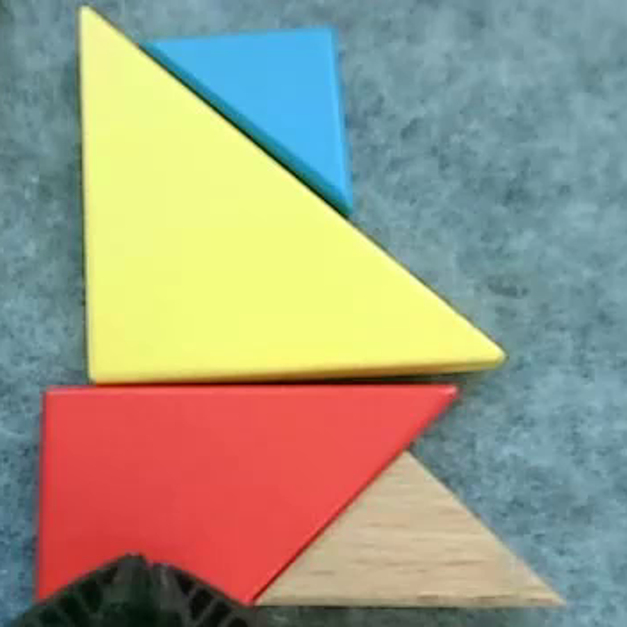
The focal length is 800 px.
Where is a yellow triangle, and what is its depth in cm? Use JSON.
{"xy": [236, 268], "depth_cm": 13.7}
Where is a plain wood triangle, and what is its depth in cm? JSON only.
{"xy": [414, 553], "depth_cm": 12.9}
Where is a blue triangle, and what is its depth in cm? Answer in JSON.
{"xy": [271, 89], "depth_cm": 14.2}
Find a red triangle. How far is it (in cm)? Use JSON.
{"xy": [200, 472], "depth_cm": 13.2}
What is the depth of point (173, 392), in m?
0.133
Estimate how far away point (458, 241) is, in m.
0.142
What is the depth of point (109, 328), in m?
0.136
